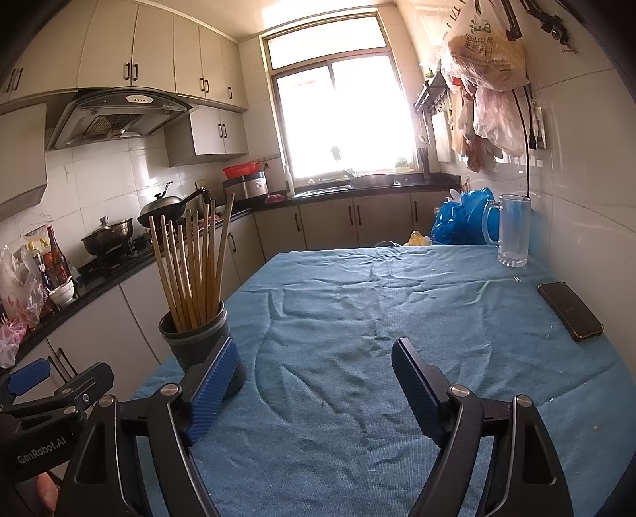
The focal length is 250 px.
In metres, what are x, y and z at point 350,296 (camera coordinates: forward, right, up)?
(0.428, 0.065, -0.037)

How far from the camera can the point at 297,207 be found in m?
1.597

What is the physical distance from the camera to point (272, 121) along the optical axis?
1.866m

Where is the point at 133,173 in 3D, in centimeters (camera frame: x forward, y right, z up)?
(118.6, -119.2, 66.9)

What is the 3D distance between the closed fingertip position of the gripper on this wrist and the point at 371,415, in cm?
13.8

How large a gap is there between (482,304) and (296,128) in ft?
7.139

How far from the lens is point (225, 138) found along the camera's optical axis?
1.700 m

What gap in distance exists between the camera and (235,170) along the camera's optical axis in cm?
185.6

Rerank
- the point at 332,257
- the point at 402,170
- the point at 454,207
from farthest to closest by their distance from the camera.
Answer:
the point at 402,170 > the point at 454,207 > the point at 332,257

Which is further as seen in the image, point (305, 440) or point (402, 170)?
point (402, 170)

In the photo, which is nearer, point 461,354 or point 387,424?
point 387,424

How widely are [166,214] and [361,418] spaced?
1365 mm

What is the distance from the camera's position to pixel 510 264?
0.412 meters

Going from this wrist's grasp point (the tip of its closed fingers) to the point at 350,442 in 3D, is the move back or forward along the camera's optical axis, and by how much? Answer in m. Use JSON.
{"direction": "forward", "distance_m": 0.053}

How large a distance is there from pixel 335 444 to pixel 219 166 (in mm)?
2384

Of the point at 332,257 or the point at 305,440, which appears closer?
the point at 305,440

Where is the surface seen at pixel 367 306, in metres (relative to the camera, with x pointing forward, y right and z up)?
(0.389, 0.088, -0.050)

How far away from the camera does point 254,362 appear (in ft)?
1.001

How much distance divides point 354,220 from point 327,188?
2.028 feet

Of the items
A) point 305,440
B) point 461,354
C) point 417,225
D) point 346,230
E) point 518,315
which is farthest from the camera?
point 346,230

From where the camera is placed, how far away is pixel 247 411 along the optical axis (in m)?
0.230

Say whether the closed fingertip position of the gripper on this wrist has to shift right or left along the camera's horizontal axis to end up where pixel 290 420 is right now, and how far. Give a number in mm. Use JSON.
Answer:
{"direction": "left", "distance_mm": 25}

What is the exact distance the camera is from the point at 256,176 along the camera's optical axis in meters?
1.637

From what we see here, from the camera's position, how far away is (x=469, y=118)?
0.682 meters

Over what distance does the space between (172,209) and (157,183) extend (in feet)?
1.655

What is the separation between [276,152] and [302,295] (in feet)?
6.346

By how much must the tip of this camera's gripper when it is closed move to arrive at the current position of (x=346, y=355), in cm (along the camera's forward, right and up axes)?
(16.5, 4.1, -6.4)
